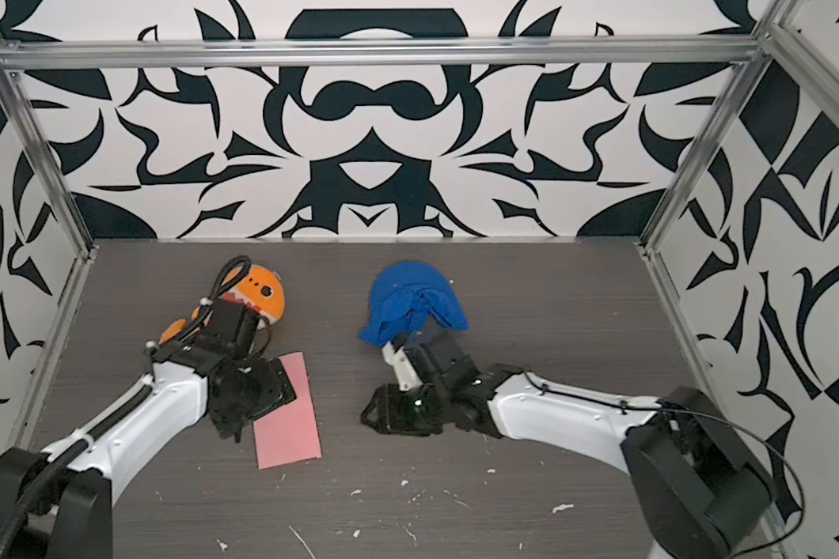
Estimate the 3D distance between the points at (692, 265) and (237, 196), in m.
0.890
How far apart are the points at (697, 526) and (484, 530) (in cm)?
43.5
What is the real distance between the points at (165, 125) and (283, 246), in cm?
33.9
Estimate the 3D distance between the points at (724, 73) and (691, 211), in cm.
26.7
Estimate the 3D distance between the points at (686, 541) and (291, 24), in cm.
85.8
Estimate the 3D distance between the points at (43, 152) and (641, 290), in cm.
118.4
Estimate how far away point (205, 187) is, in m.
1.193
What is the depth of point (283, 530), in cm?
87.1
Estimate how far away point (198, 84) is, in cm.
101.9
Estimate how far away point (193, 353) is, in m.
0.653
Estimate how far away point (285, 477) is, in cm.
91.9
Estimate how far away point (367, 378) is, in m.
1.026
